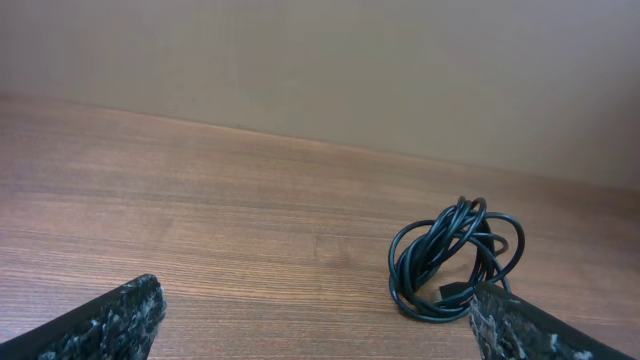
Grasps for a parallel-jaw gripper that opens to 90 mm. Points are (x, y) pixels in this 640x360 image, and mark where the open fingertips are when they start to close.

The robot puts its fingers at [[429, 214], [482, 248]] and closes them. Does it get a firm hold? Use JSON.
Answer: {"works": true}

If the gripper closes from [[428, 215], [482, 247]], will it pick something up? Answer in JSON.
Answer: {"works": true}

